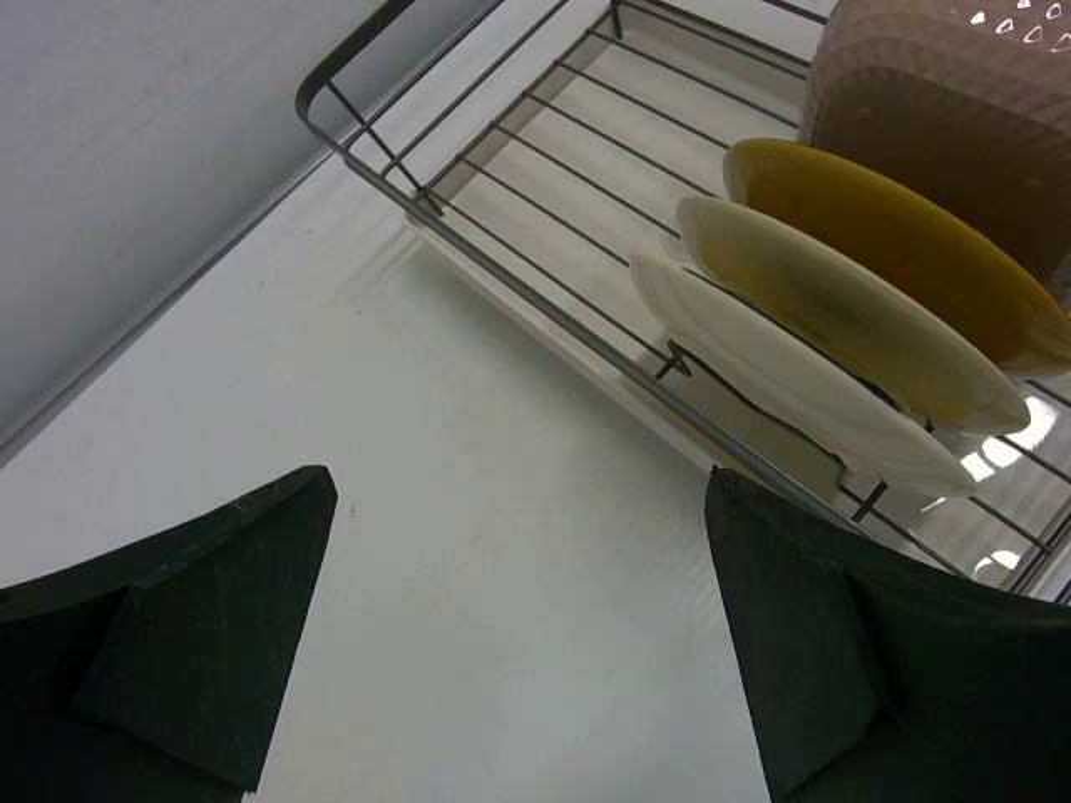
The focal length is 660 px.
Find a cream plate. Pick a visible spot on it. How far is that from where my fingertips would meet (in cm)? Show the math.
Where the fingertips would meet: pixel (511, 484), depth ≈ 14.9 cm
Cream plate: pixel (760, 358), depth ≈ 20.6 cm
Ahead = object depth - fingertip depth = 20.6 - 14.9 = 5.7 cm
Right of the fingertips ≈ 7.6 cm
Down from the fingertips ≈ -3.2 cm
Straight-line distance = √(ahead² + right² + down²) = √(5.7² + 7.6² + (-3.2)²) = 10.0 cm
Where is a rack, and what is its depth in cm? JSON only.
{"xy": [611, 124], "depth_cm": 43.0}
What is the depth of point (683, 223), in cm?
25.5
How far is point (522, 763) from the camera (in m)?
0.320
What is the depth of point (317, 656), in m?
0.362
